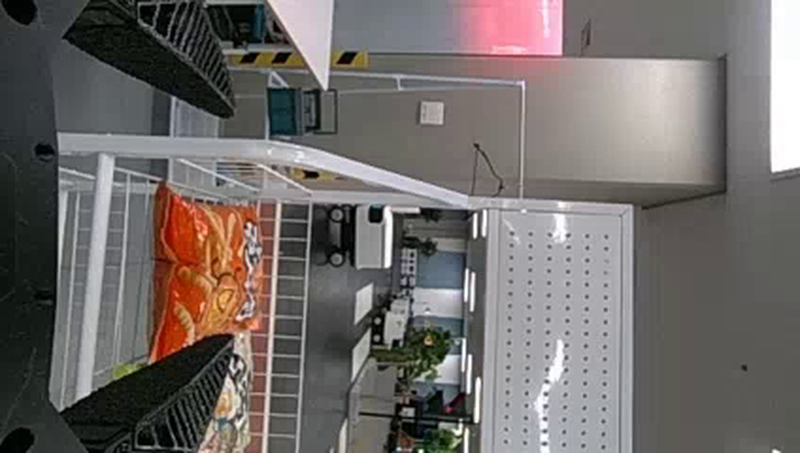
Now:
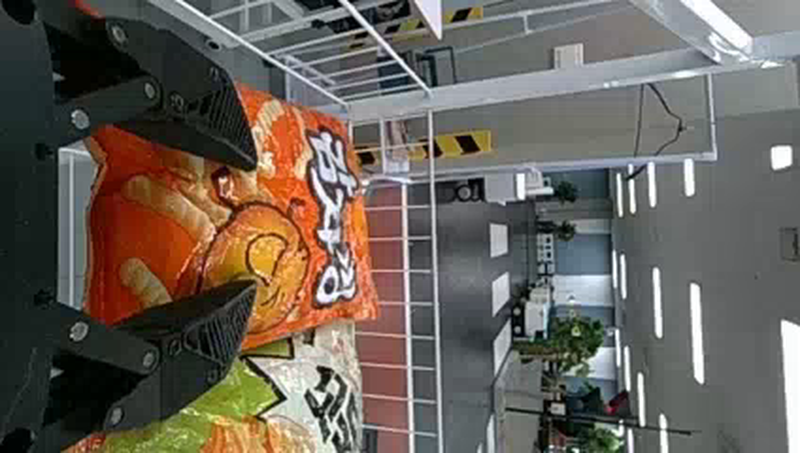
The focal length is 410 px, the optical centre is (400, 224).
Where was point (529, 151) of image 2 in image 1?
hidden
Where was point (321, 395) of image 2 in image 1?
[233, 373]
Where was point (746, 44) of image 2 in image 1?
[460, 205]
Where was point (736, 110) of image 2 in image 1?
[542, 176]
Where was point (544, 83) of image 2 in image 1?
[373, 203]
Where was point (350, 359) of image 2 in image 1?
[246, 354]
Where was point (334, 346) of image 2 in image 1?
[239, 346]
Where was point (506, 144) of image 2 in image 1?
hidden
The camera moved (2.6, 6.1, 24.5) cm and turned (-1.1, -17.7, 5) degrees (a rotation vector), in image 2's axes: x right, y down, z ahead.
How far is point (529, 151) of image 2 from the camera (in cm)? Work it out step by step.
In image 1: hidden, so can't triangulate
Depth by eye ≈ 189.0 cm
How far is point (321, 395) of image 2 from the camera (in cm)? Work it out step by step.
In image 1: (233, 373)
Lens distortion: small
Without the rotation = (233, 373) rotated by (1.1, 17.7, -5) degrees = (380, 362)
Parallax in x = 380 − 321 = 59 px
Pixels from centre = 380 − 400 = -20 px
Depth = (focal length × move right − pixels from centre × move ahead) / parallax = (410 × 2.6 − (-20) × 24.5) / 59 = (1066 − (-490)) / 59 = 1556 / 59 = 26.4 cm
